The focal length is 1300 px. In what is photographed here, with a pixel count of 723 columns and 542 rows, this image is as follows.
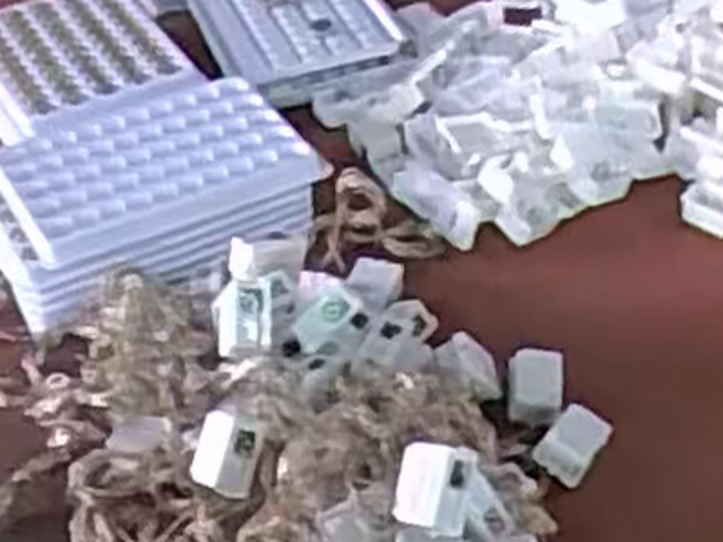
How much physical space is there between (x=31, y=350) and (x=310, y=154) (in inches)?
5.80

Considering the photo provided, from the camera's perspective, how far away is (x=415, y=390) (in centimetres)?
43.4

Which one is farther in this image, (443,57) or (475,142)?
(443,57)

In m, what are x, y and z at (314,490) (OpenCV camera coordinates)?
(-0.015, 0.070, 0.411)

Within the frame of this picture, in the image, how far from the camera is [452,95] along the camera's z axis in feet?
2.08

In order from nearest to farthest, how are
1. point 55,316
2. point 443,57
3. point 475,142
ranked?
point 55,316 < point 475,142 < point 443,57

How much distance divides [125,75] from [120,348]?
21.8 centimetres

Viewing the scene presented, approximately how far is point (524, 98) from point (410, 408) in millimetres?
224

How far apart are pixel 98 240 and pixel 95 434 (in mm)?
96

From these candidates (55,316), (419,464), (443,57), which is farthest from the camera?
(443,57)

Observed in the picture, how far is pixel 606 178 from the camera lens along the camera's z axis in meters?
0.57

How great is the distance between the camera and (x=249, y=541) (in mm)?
396

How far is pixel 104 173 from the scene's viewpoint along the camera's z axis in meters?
0.57

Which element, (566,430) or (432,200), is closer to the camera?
(566,430)

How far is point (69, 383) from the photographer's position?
0.48m

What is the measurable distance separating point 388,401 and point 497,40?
30.2 centimetres

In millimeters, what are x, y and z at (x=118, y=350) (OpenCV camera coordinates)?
(-89, 29, 477)

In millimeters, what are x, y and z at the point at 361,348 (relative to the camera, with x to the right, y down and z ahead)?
(0, 28, 468)

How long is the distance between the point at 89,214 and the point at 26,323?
0.05 metres

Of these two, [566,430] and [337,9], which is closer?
[566,430]

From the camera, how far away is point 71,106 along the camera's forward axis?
62.4 centimetres

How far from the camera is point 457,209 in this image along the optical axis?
0.57 m

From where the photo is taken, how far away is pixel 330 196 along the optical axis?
55.9cm
